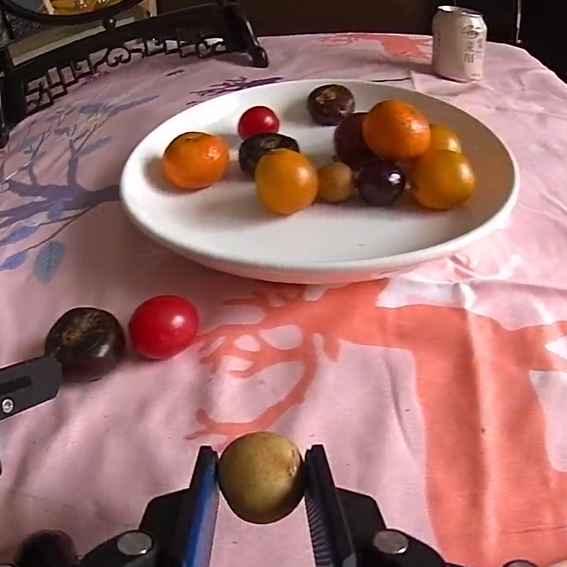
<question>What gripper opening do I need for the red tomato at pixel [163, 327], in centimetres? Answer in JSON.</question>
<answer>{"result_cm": 3.2}</answer>
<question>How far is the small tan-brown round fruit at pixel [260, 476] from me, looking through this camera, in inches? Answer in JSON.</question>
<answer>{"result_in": 4.1}</answer>
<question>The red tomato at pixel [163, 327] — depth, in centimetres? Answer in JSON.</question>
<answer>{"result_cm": 19.3}</answer>
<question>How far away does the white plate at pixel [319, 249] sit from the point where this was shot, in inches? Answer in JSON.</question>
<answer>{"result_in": 9.2}</answer>
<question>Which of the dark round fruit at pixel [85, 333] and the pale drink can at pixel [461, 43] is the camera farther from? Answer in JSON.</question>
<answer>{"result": "pale drink can"}</answer>
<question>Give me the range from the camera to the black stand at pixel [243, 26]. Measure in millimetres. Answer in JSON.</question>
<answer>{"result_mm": 480}</answer>
